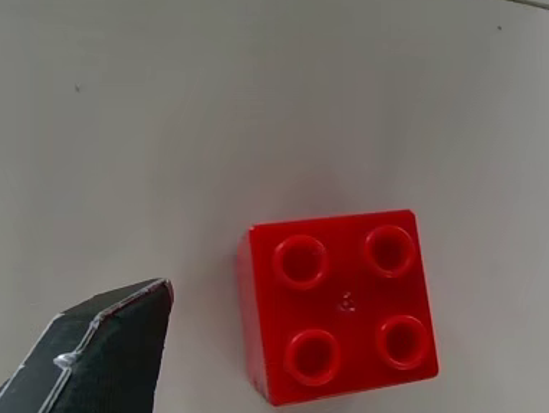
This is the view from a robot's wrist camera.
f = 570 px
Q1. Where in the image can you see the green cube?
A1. No green cube in view

Q2. Could you estimate how far the surface at (301,125) is from the camera?
A2. 0.135 metres

Q3. In terms of distance to the camera, which is greater: the small red studded plastic brick at pixel (338,308) or the surface at (316,9)?
A3. The surface at (316,9)

